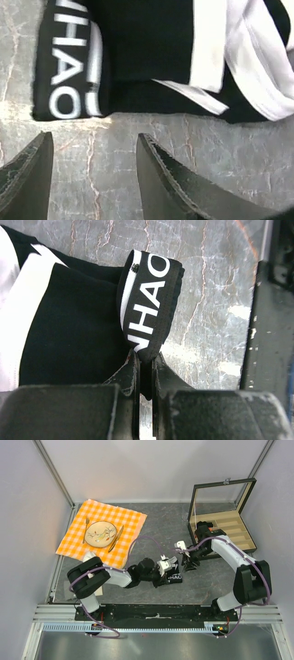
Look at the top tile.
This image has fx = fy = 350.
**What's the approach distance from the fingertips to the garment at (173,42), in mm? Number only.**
79

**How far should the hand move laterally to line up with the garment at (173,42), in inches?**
right by 1.8

